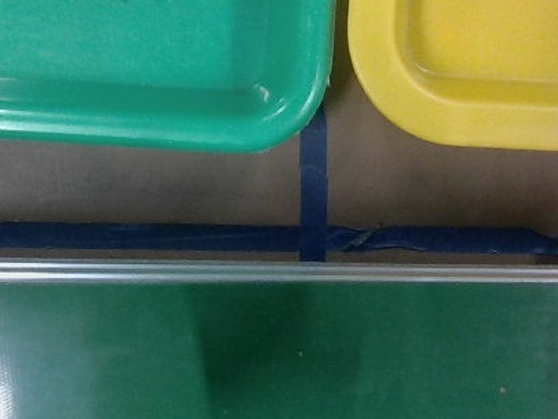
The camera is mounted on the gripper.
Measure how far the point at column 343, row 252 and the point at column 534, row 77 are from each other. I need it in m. 0.092 m
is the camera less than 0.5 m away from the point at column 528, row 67 yes
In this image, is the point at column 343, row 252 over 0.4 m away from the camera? no
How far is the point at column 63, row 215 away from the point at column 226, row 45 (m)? 0.085 m
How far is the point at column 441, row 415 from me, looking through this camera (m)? 0.175 m
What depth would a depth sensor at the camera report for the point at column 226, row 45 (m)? 0.225 m
